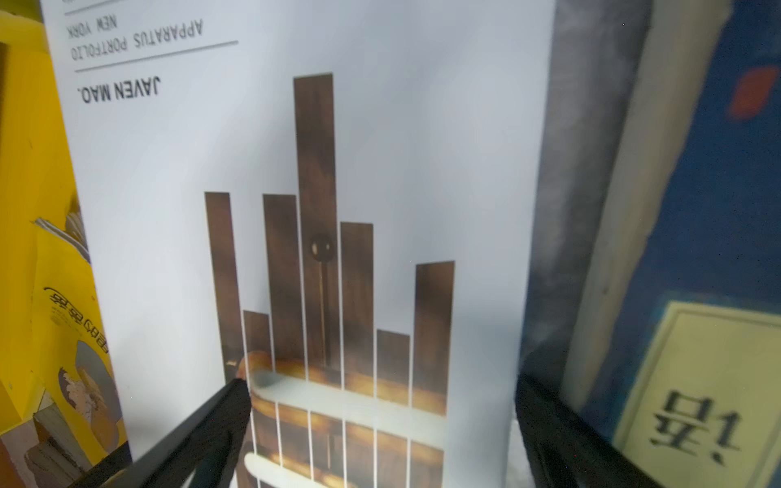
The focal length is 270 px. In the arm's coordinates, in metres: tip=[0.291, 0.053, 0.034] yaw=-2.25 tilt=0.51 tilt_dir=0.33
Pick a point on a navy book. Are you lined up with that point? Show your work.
Navy book: pixel (697, 212)
Going straight down, the gripper lands at: (378, 393)
Offset right in the picture ≈ 0.075 m
Offset up in the picture ≈ 0.060 m
Picture right, in the arm's axes = (cos(yaw), sin(yaw)) = (cos(-2.25), sin(-2.25)) = (-0.628, -0.778)
Picture up, in the arm's axes = (-sin(yaw), cos(yaw)) = (0.778, -0.628)
Move = offset right · picture right + offset up · picture up = 0.075 · (-0.628, -0.778) + 0.060 · (0.778, -0.628) = (0.000, -0.096) m
Goal = tip + move = (0.291, 0.053) + (0.000, -0.096) = (0.291, -0.043) m
Length of the move = √(0.000² + (-0.096)²) = 0.096 m
Lined up (within 0.02 m)? 0.096 ≥ 0.02, so no
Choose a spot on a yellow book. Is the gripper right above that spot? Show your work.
Yellow book: pixel (55, 275)
Going straight down, the gripper lands at: (378, 393)
Offset right in the picture ≈ -0.234 m
Offset up in the picture ≈ 0.009 m
Picture right, in the arm's axes = (cos(yaw), sin(yaw)) = (cos(-2.25), sin(-2.25)) = (-0.628, -0.778)
Picture up, in the arm's axes = (-sin(yaw), cos(yaw)) = (0.778, -0.628)
Move = offset right · picture right + offset up · picture up = -0.234 · (-0.628, -0.778) + 0.009 · (0.778, -0.628) = (0.154, 0.176) m
Goal = tip + move = (0.291, 0.053) + (0.154, 0.176) = (0.445, 0.229) m
Length of the move = √(0.154² + 0.176²) = 0.234 m
Lined up (within 0.02 m)? 0.234 ≥ 0.02, so no
